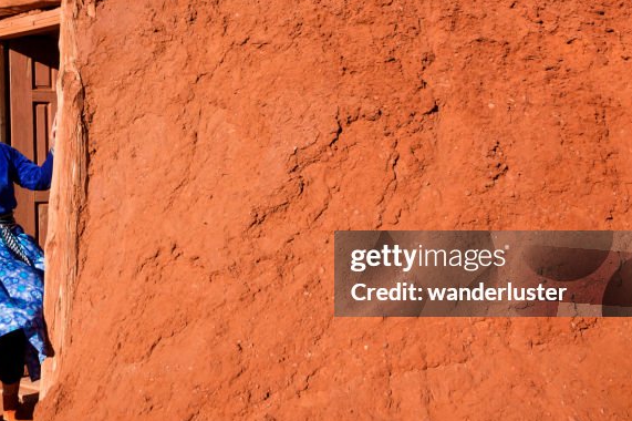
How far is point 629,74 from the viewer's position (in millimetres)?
3309

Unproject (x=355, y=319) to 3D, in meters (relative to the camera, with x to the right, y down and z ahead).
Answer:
(0.15, 0.42, 2.99)

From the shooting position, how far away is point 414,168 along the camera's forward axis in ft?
10.3

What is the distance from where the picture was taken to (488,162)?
124 inches

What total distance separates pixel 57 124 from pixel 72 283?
740 millimetres

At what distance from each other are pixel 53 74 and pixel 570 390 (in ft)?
11.1

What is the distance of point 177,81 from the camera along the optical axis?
10.8 feet

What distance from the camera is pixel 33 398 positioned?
12.5ft

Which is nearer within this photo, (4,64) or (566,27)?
(566,27)

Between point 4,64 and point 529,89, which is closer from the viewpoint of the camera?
point 529,89

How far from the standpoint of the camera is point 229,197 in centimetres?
311

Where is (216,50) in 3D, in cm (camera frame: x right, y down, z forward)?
(-45, -72, 330)

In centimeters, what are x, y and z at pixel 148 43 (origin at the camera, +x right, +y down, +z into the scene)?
(-78, -77, 335)

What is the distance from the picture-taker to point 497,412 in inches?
112

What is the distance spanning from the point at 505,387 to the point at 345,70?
1.41 metres

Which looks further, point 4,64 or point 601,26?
point 4,64

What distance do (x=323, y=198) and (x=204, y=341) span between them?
0.75 metres

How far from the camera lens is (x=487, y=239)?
10.2 ft

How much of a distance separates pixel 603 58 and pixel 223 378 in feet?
6.90

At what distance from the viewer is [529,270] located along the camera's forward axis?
3094 millimetres

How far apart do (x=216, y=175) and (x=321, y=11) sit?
2.91ft
